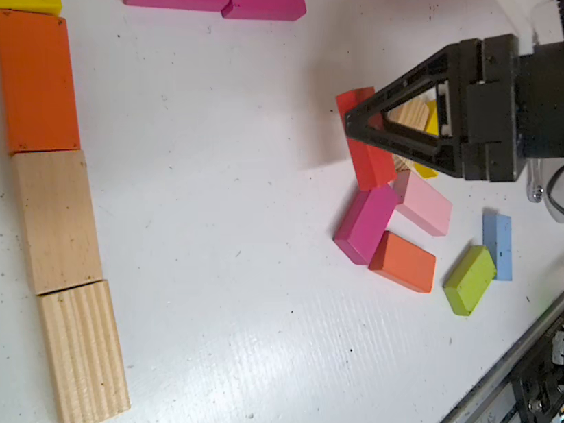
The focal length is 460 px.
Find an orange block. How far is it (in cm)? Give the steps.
Pixel: (40, 114)
Edges: (29, 12), (44, 151)
Size in the image = √((44 − 29)² + (151 − 12)²) = 140 px
True size ≈ 6.0 cm
Distance from the camera = focal length × true size / size in the image = 460 × 6.0 / 140 = 19.7 cm
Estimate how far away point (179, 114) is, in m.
0.267
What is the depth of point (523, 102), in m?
0.239
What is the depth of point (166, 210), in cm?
25.6
